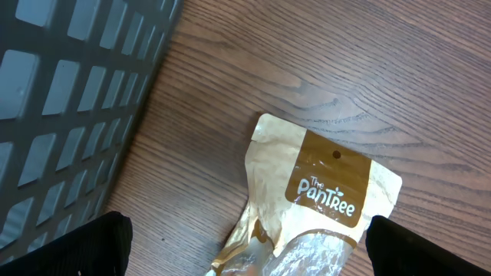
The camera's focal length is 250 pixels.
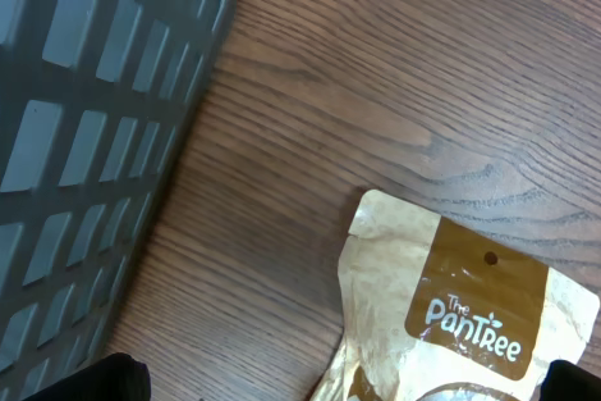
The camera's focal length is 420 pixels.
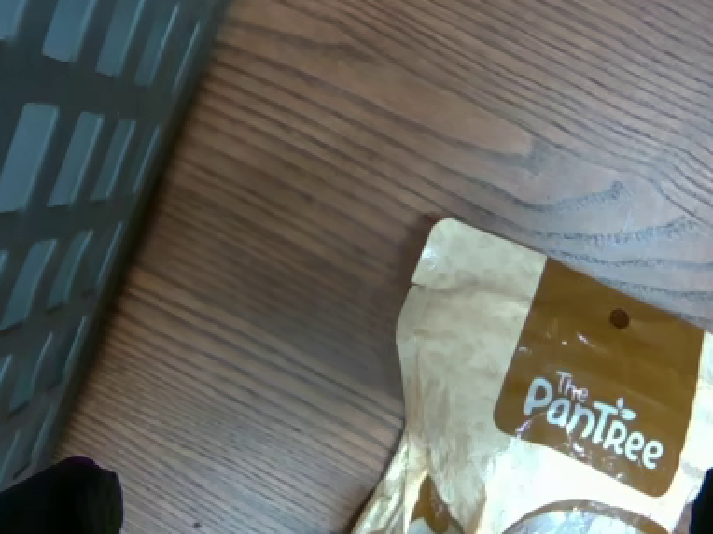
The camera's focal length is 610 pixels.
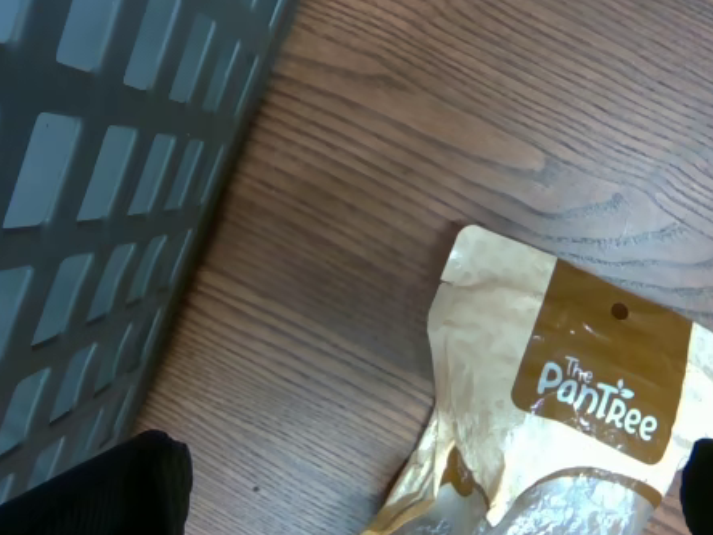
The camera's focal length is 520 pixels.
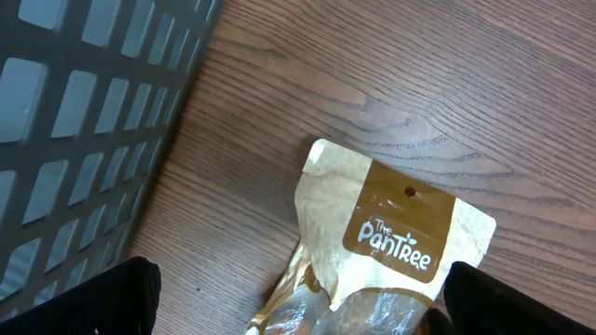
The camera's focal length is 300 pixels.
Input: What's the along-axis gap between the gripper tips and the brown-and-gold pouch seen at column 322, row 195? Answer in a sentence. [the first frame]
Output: The fingertips would draw even with the brown-and-gold pouch seen at column 322, row 195 after a forward move of 96 mm.
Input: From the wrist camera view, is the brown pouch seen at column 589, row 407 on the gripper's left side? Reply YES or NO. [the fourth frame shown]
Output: NO
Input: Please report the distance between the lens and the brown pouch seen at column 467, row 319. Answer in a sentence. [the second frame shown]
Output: The camera's distance to the brown pouch seen at column 467, row 319 comes out to 209 mm.
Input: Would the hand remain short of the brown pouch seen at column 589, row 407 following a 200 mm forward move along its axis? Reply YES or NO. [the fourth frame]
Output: NO
